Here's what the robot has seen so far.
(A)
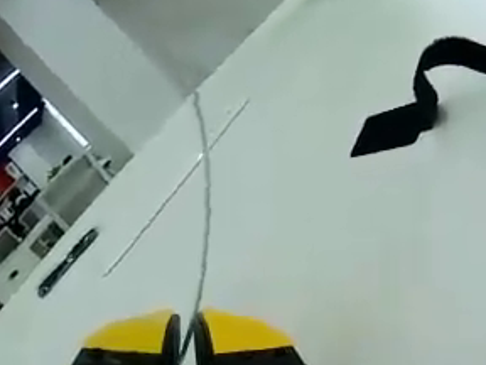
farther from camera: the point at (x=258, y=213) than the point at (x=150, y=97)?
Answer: no
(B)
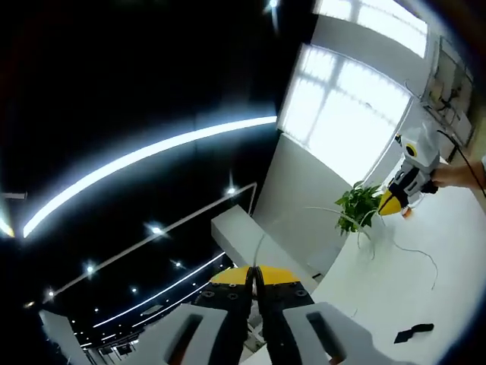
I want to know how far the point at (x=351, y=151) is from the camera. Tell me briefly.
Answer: 2.01 metres, roughly.
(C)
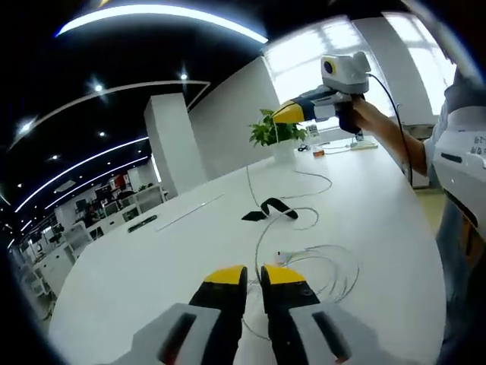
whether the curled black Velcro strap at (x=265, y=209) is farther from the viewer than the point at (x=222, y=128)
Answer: no
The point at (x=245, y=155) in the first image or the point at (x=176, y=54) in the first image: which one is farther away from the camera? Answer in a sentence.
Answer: The point at (x=176, y=54) in the first image is more distant.
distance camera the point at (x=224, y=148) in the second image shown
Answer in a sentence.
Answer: That's 2.46 metres.
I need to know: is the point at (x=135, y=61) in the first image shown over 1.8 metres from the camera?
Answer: yes
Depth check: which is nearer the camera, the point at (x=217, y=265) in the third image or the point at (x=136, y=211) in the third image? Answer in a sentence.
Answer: The point at (x=217, y=265) in the third image is the nearer one.
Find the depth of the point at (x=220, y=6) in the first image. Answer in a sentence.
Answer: The depth is 2.76 metres.
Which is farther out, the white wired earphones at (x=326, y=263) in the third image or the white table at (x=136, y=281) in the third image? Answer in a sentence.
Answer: The white table is further away.
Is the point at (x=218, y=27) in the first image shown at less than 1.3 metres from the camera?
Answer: no
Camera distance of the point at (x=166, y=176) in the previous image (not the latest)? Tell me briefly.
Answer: About 2.08 metres from the camera.
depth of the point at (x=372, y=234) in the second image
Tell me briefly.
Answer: 0.76 metres.
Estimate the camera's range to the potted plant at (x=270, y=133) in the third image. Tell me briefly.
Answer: Roughly 0.94 metres from the viewpoint.
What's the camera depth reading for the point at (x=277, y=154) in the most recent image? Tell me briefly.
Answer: Around 0.99 metres.
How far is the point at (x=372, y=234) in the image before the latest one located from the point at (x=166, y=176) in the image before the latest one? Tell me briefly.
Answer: Just about 2.41 metres.
